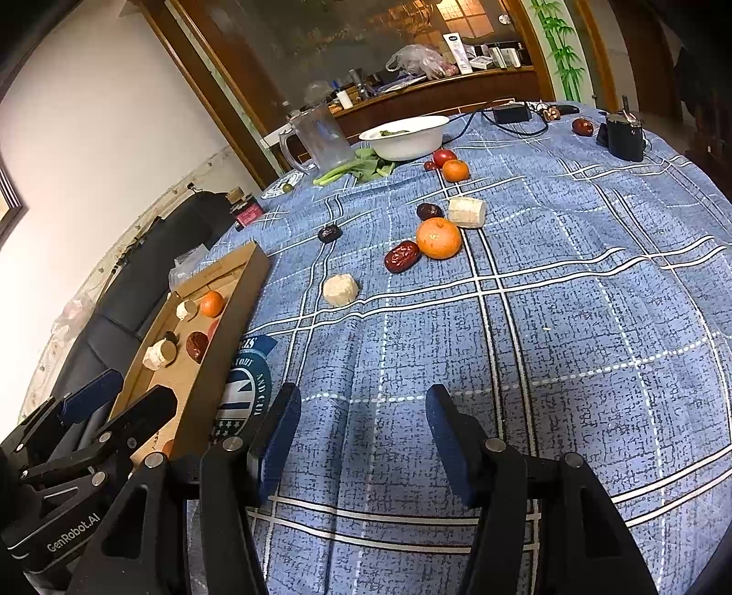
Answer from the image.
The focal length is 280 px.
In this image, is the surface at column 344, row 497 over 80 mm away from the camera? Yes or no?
yes

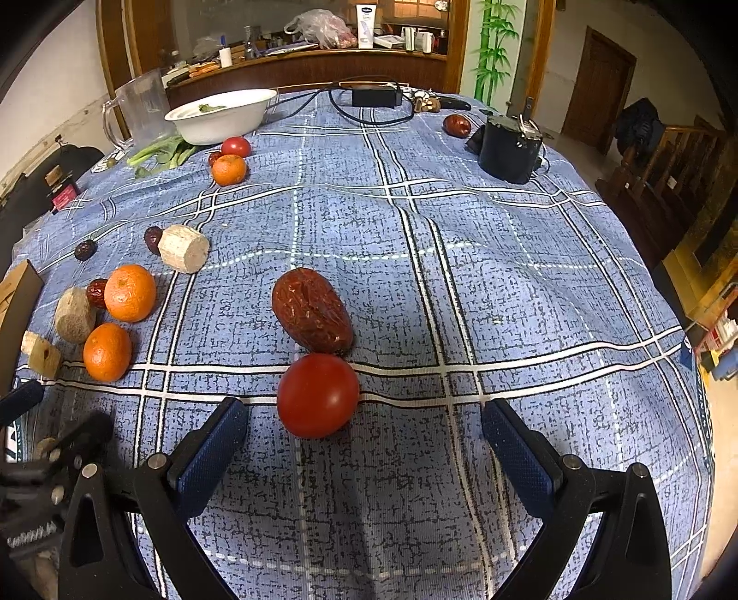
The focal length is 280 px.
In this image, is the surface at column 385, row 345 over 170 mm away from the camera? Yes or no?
no

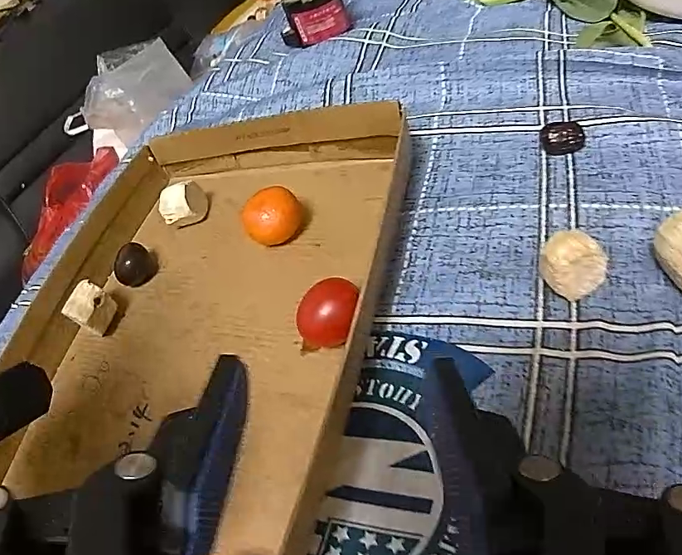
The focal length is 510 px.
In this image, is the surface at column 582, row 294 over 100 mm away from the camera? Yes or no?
yes

